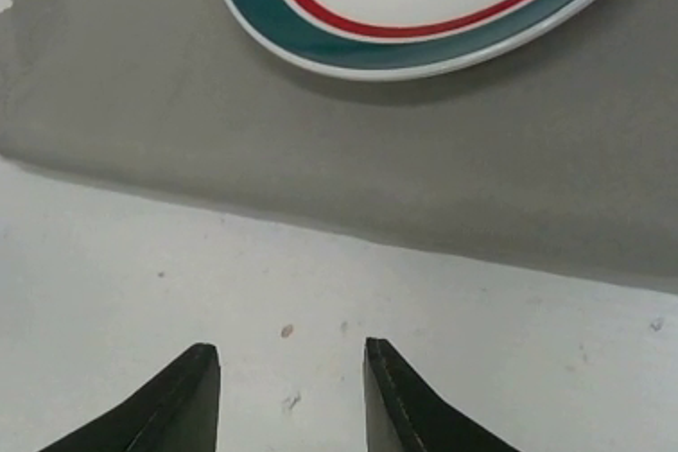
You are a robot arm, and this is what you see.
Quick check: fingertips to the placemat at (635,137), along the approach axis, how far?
8.9 cm.
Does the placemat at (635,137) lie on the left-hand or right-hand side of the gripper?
Right.
